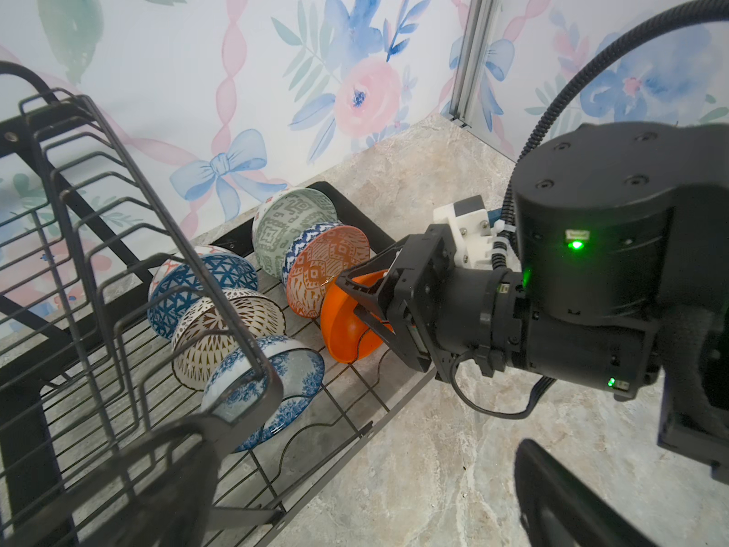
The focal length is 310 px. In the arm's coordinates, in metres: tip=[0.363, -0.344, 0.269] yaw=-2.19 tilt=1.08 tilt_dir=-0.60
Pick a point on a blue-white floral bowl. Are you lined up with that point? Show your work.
Blue-white floral bowl: at (298, 384)
Going straight down, the gripper lands at: (370, 497)
Gap right in the image ≈ -0.076 m
Gap up in the image ≈ 0.094 m
Image right, in the arm's axes = (cos(yaw), sin(yaw)) = (cos(-2.19), sin(-2.19)) = (-0.580, -0.814)
Image up, in the arm's axes = (-sin(yaw), cos(yaw)) = (0.814, -0.580)
Move = gap right * image right + gap up * image up = -0.076 * (-0.580, -0.814) + 0.094 * (0.814, -0.580) = (0.121, 0.007) m
New position = tip + move = (0.363, -0.344) + (0.121, 0.007) = (0.484, -0.337) m
Length of the move = sqrt(0.121^2 + 0.007^2) = 0.121 m
Lined up (within 0.02 m)? 0.121 >= 0.02, so no
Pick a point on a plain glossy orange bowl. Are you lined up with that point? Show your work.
Plain glossy orange bowl: at (350, 338)
Going straight down, the gripper lands at: (370, 497)
Gap right in the image ≈ -0.019 m
Gap up in the image ≈ 0.134 m
Image right, in the arm's axes = (cos(yaw), sin(yaw)) = (cos(-2.19), sin(-2.19)) = (-0.580, -0.814)
Image up, in the arm's axes = (-sin(yaw), cos(yaw)) = (0.814, -0.580)
Move = gap right * image right + gap up * image up = -0.019 * (-0.580, -0.814) + 0.134 * (0.814, -0.580) = (0.120, -0.062) m
New position = tip + move = (0.363, -0.344) + (0.120, -0.062) = (0.483, -0.406) m
Length of the move = sqrt(0.120^2 + (-0.062)^2) = 0.135 m
Lined up (within 0.02 m)? 0.135 >= 0.02, so no
